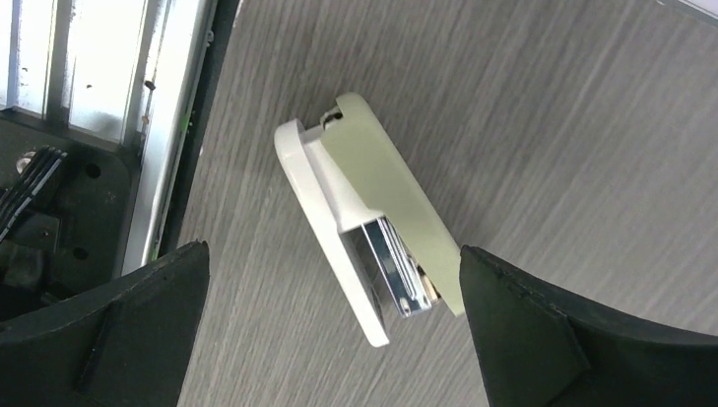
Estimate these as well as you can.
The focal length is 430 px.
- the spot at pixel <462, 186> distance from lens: 19.1 cm.
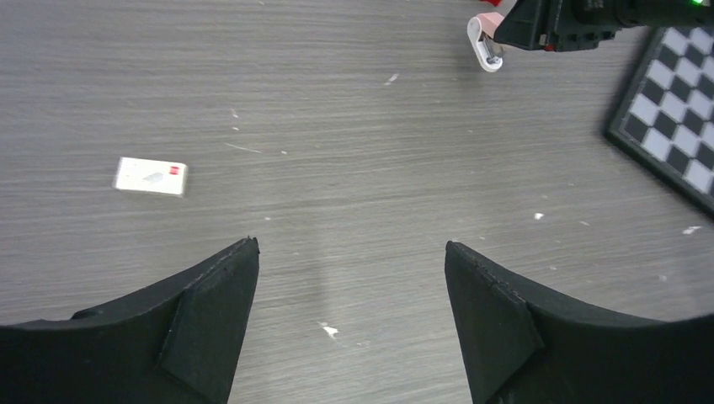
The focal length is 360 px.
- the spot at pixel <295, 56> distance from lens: 41.4 cm.
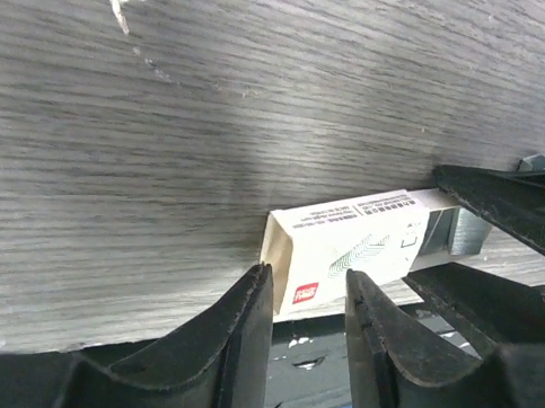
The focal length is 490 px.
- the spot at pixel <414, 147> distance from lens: 16.3 cm.
